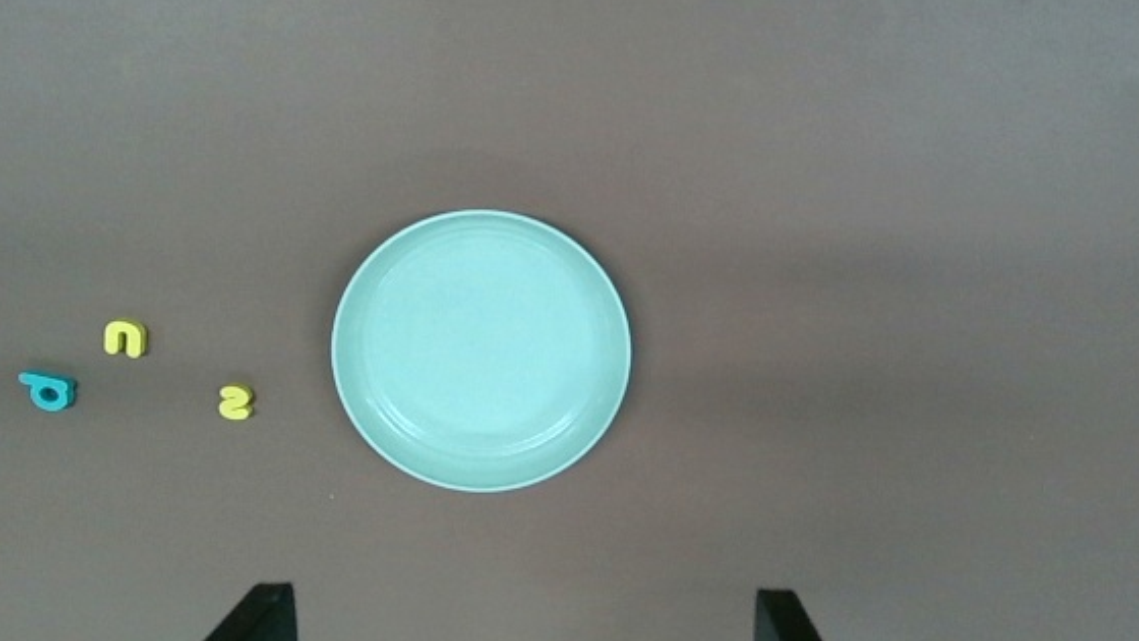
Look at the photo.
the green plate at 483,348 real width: 8 inches.
